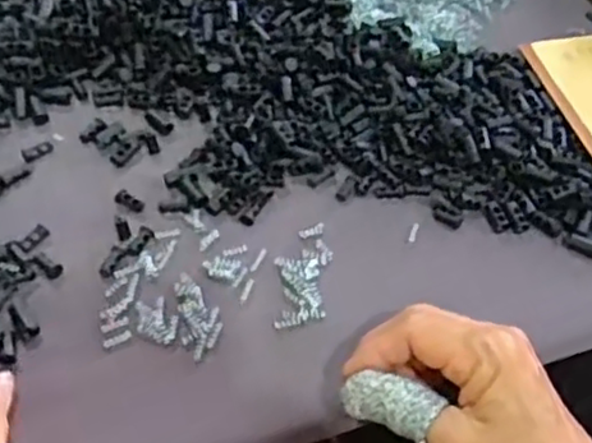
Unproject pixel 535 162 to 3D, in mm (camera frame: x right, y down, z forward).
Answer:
(144, -35, 483)

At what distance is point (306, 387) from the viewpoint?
1.359ft

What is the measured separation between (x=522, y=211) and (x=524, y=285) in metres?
0.045

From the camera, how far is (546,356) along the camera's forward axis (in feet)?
1.449

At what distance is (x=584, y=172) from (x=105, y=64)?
12.18 inches

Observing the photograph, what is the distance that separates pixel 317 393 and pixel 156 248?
12.2 centimetres

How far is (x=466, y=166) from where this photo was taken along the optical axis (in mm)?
490

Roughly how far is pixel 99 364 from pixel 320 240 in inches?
5.00

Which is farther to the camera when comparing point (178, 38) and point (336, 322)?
point (178, 38)

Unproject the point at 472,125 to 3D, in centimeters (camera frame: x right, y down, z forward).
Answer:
(10.9, -5.9, 50.0)

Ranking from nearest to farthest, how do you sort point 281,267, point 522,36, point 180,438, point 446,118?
point 180,438 < point 281,267 < point 446,118 < point 522,36

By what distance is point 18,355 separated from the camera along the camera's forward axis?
0.428 m

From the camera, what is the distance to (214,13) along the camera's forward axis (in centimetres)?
55.9

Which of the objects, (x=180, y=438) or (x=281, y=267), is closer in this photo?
(x=180, y=438)

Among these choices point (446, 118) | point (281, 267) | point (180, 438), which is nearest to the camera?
point (180, 438)

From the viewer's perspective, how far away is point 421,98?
1.712ft

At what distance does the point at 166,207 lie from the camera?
0.484m

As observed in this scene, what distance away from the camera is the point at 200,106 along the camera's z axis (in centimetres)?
53.2

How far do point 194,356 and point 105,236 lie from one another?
0.295ft

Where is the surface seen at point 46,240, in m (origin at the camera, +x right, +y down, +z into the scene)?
(-0.129, 0.009, 0.470)

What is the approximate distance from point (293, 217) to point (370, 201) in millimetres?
46

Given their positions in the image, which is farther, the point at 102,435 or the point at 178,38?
the point at 178,38

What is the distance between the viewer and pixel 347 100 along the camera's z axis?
0.521m
